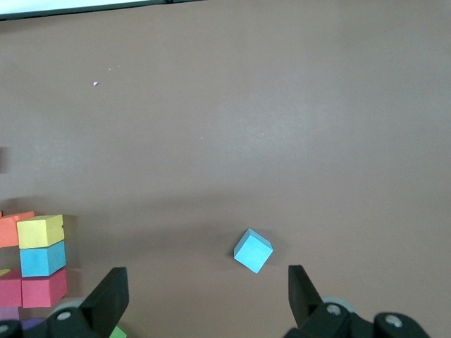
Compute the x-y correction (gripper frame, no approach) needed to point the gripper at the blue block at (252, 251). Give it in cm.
right 6.7, down 15.5

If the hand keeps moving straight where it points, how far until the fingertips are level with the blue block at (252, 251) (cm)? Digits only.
38.4

